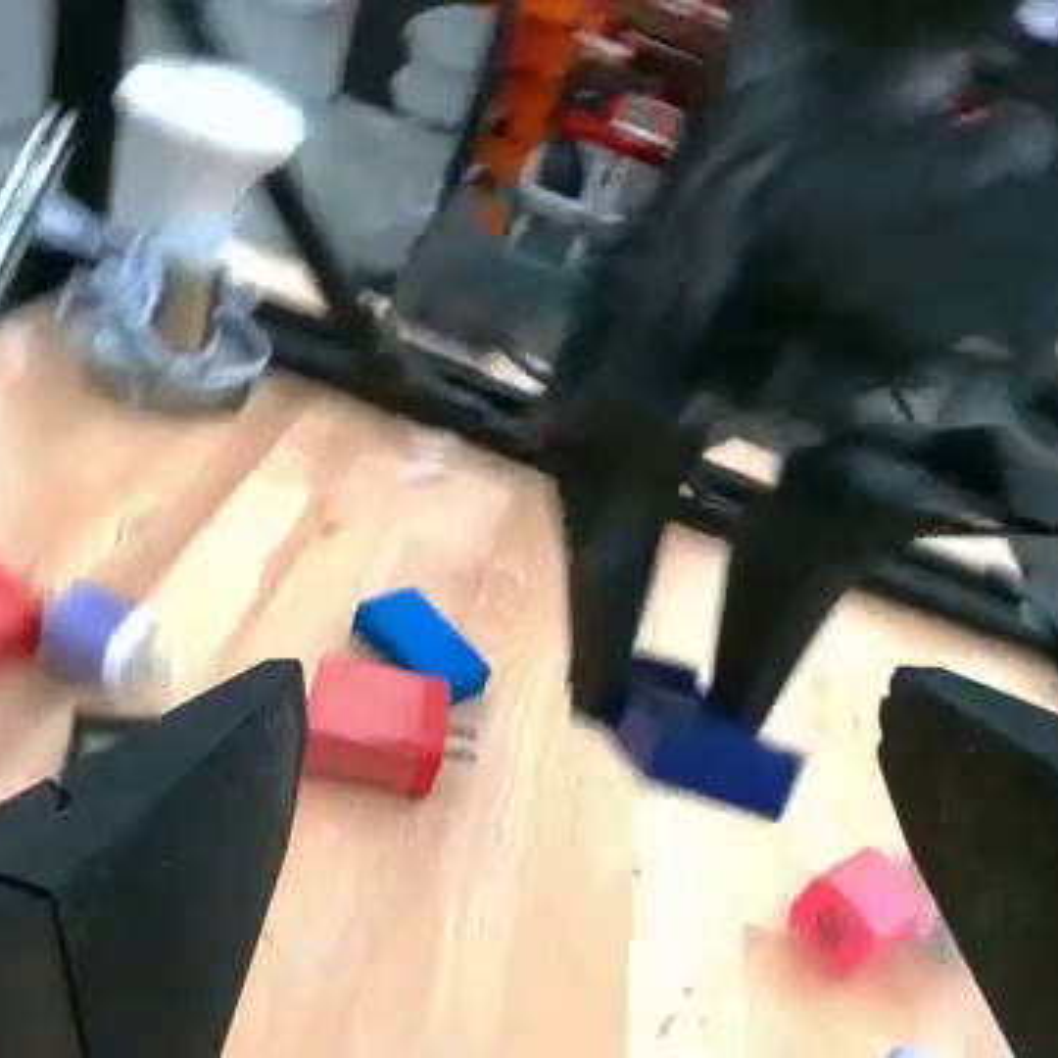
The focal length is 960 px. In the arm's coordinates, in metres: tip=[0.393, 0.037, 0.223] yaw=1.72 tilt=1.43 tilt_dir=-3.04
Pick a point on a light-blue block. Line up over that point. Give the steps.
Light-blue block: pixel (404, 627)
Spot straight below the gripper: below the picture
Offset right in the picture ≈ 0.009 m
Offset up in the picture ≈ 0.271 m
Picture right, in the arm's axes = (cos(yaw), sin(yaw)) = (cos(1.72), sin(1.72)) = (-0.149, 0.989)
Picture up, in the arm's axes = (-sin(yaw), cos(yaw)) = (-0.989, -0.149)
Move = offset right · picture right + offset up · picture up = 0.009 · (-0.149, 0.989) + 0.271 · (-0.989, -0.149) = (-0.269, -0.031) m
Goal = tip + move = (0.393, 0.037) + (-0.269, -0.031) = (0.124, 0.006) m
Distance to move = √((-0.269)² + (-0.031)²) = 0.271 m
Lined up before moving (within 0.02 m)? 0.271 ≥ 0.02, so no
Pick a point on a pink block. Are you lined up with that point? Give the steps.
Pink block: pixel (859, 909)
Spot straight below the gripper: below the picture
Offset right in the picture ≈ 0.197 m
Offset up in the picture ≈ 0.160 m
Picture right, in the arm's axes = (cos(yaw), sin(yaw)) = (cos(1.72), sin(1.72)) = (-0.149, 0.989)
Picture up, in the arm's axes = (-sin(yaw), cos(yaw)) = (-0.989, -0.149)
Move = offset right · picture right + offset up · picture up = 0.197 · (-0.149, 0.989) + 0.160 · (-0.989, -0.149) = (-0.188, 0.171) m
Goal = tip + move = (0.393, 0.037) + (-0.188, 0.171) = (0.205, 0.208) m
Distance to move = √((-0.188)² + 0.171²) = 0.254 m
Lined up (within 0.02 m)? 0.254 ≥ 0.02, so no
